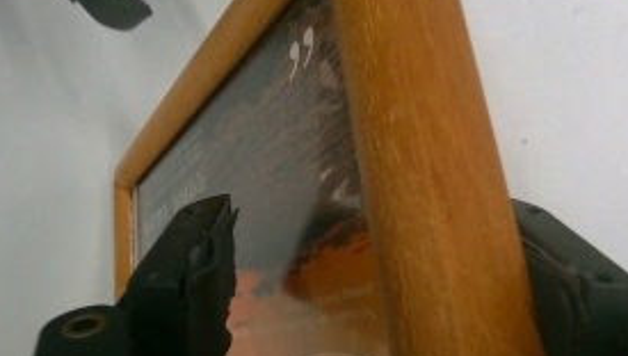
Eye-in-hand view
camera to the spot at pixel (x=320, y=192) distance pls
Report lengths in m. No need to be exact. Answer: The camera is 0.10 metres from the spot at pixel (x=320, y=192).
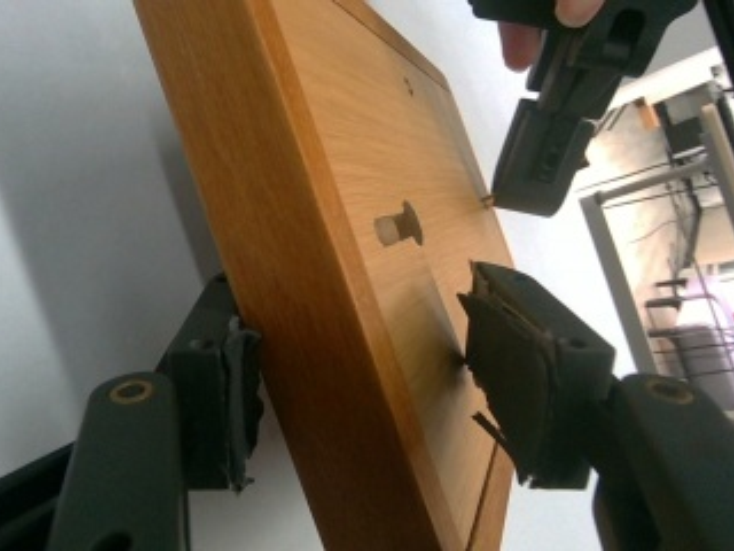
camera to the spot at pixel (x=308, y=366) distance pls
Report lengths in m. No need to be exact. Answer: The camera is 0.07 metres from the spot at pixel (x=308, y=366).
